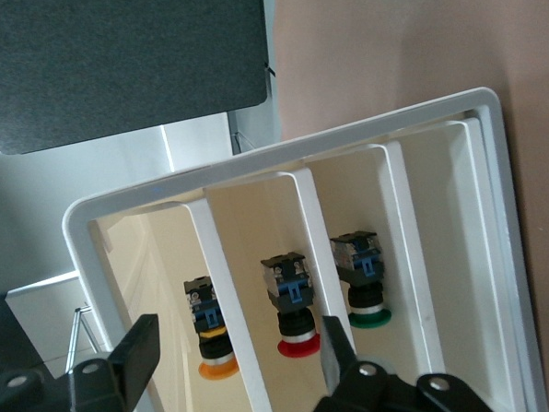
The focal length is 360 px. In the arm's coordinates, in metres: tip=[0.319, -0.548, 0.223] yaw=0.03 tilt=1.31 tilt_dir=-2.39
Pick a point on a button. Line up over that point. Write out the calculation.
Button: pixel (210, 336)
Spot straight below the gripper: right of the picture
Offset right in the picture: about -0.060 m
Offset up in the picture: about -0.107 m
Picture right, in the arm's axes = (cos(yaw), sin(yaw)) = (cos(0.03), sin(0.03)) = (1.000, 0.030)
Picture up, in the arm's axes = (-sin(yaw), cos(yaw)) = (-0.030, 1.000)
Move = offset right * picture right + offset up * picture up = -0.060 * (1.000, 0.030) + (-0.107) * (-0.030, 1.000) = (-0.057, -0.109) m
Goal = tip + move = (0.319, -0.548) + (-0.057, -0.109) = (0.262, -0.657) m
Length of the move = sqrt((-0.057)^2 + (-0.109)^2) = 0.123 m
Lined up before moving (within 0.02 m)? 0.123 >= 0.02, so no
